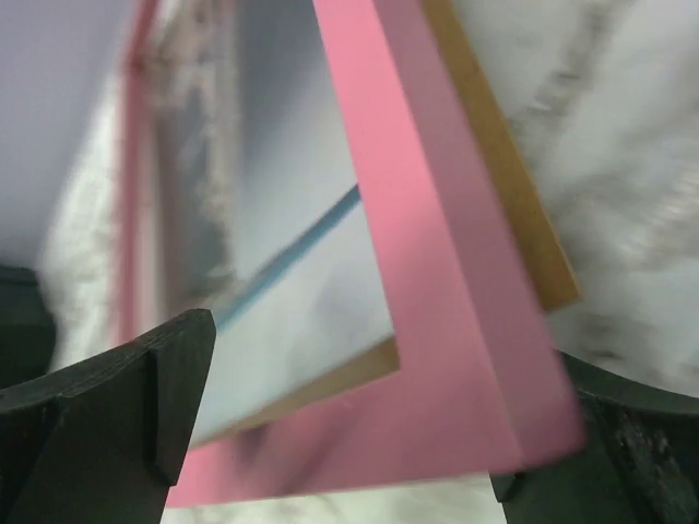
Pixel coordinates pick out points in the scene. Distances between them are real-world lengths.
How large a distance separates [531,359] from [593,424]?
1.7 centimetres

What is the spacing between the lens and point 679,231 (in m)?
0.15

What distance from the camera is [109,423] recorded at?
0.09 meters

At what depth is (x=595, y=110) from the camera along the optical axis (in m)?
0.17

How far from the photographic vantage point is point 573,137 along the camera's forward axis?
0.580 feet

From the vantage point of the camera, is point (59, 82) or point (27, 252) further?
point (27, 252)

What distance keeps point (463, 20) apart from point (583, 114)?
0.09 meters

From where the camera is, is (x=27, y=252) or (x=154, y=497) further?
(x=27, y=252)

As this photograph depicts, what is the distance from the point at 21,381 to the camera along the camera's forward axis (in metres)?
0.51

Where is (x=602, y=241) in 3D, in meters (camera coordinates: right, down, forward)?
(0.097, -0.009, 0.166)

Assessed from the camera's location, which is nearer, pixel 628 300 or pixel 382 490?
pixel 628 300

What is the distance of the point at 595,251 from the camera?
0.547ft

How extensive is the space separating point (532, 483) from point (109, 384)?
9.1 cm

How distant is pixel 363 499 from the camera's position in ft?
0.73

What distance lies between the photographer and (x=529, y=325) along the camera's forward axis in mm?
86

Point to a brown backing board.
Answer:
(502, 142)

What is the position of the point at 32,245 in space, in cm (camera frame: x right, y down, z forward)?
(-47.3, -2.8, 62.5)
